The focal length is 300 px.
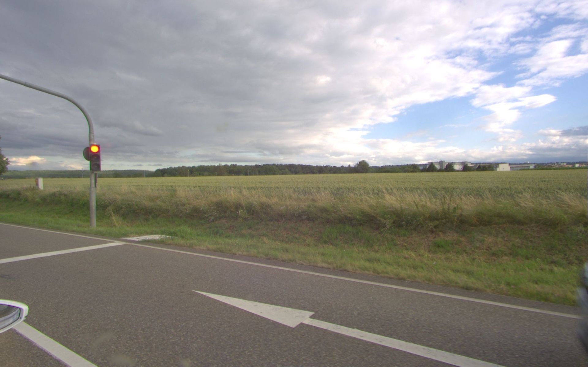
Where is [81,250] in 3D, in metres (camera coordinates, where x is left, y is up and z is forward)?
(5.32, -1.49, 7.52)

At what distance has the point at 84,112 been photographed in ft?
41.5

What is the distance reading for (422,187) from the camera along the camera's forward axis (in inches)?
619

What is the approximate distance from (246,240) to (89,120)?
8.86 m

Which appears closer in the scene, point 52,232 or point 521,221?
point 521,221

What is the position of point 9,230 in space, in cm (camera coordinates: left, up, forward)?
(1107, -153, 1167)

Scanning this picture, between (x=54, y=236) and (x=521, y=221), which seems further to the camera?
(x=54, y=236)

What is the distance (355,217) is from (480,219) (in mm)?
3565

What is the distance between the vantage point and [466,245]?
313 inches

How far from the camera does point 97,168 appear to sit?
12814 millimetres

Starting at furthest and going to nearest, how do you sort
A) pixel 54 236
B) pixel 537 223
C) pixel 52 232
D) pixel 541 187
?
pixel 541 187, pixel 52 232, pixel 54 236, pixel 537 223

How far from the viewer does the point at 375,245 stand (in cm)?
877

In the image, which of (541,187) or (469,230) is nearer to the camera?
(469,230)

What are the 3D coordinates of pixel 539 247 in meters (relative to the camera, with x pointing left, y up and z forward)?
(-5.89, -1.36, 7.24)

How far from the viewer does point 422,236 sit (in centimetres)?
867

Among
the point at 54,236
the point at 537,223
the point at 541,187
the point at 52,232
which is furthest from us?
the point at 541,187

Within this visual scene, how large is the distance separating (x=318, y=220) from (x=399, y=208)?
9.23 ft

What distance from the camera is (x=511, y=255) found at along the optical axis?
7228mm

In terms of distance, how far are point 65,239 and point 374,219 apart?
9.75m

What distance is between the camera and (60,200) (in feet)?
73.4

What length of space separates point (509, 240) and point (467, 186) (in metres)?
8.32

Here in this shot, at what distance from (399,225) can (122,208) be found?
1509 centimetres

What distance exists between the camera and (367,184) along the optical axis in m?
19.7
